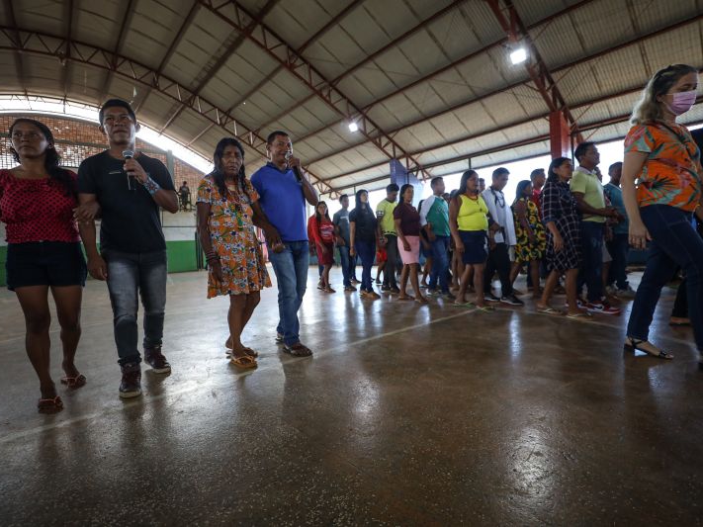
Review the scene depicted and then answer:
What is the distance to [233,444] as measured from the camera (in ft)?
4.35

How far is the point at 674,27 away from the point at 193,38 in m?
13.2

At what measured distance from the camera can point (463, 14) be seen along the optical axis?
347 inches

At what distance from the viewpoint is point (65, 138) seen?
16.4m

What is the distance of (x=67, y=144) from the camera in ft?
48.4

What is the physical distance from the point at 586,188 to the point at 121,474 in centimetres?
404

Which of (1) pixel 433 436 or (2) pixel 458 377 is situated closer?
(1) pixel 433 436

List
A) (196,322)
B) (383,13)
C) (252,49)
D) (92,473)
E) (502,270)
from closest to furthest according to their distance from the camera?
(92,473) < (196,322) < (502,270) < (383,13) < (252,49)

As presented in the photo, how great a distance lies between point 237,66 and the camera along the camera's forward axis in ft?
41.0

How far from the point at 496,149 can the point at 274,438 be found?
44.2 ft

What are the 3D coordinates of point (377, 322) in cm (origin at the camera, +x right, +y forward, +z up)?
(24, 343, -58)

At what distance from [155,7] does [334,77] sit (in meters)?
5.81

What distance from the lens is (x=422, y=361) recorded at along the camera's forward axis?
2.26 metres

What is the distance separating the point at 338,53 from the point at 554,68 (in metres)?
6.20

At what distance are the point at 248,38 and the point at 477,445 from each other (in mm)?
12458

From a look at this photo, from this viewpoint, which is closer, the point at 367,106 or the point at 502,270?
the point at 502,270

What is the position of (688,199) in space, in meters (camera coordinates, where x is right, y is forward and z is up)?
(1.86, 2.00, 0.36)

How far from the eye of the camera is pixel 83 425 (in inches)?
59.3

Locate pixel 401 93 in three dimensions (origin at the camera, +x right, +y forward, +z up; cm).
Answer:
(167, 1179, 572)

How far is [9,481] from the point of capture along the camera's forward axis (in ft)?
3.68

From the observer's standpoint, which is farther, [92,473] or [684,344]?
[684,344]

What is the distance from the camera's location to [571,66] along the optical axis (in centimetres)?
953

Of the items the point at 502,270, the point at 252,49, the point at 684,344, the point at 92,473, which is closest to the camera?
the point at 92,473
